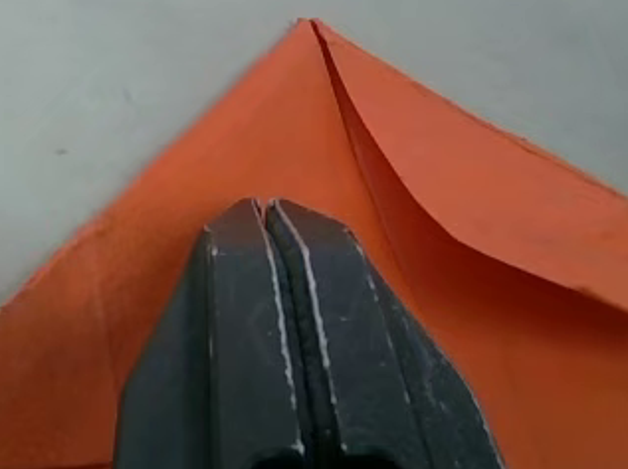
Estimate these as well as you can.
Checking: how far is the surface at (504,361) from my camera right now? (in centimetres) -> Close to 10.3 centimetres.
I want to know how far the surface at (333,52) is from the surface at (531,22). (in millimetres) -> Straight line: 44 millimetres.
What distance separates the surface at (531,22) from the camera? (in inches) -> The surface at (531,22) sits about 6.0 inches away.
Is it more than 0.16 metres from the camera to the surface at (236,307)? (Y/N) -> N
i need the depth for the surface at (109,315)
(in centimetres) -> Approximately 9.2 centimetres.
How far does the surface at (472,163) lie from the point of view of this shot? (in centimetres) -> Estimated at 12.4 centimetres.
